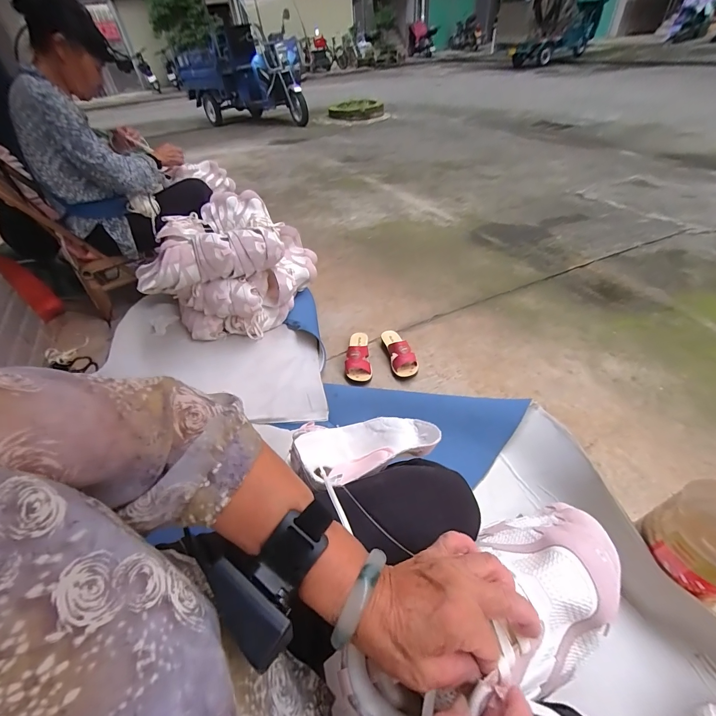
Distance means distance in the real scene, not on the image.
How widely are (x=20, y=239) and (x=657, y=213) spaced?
10.385ft

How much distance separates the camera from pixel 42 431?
182 mm

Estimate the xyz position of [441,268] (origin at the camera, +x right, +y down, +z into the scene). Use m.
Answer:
(0.380, -0.406, 1.561)

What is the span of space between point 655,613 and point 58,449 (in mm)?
933

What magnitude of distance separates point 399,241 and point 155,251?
1.12 metres

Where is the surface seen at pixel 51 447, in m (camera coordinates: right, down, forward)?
(-0.163, 0.047, 0.182)

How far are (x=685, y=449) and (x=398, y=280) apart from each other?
1.07 m

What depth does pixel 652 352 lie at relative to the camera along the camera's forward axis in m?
1.18

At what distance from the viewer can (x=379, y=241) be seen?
1797 mm

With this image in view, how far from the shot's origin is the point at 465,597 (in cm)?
22.8

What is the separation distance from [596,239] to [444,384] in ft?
4.70

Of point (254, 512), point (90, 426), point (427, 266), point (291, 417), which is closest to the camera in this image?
point (90, 426)

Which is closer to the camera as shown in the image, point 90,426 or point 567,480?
point 90,426

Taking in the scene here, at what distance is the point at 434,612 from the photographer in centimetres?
22.0

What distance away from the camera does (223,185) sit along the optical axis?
1.44 metres

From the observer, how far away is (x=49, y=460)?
18.1 centimetres

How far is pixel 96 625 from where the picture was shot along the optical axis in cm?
16.6

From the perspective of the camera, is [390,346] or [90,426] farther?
[390,346]

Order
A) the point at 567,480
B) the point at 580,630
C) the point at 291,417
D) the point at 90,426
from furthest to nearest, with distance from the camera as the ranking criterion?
the point at 291,417 > the point at 567,480 > the point at 580,630 > the point at 90,426

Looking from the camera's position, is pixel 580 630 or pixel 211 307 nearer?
pixel 580 630

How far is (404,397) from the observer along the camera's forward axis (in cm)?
99.0

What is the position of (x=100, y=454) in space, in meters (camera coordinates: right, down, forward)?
(-0.153, 0.058, 0.204)

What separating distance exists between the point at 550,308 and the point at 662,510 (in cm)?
95.3
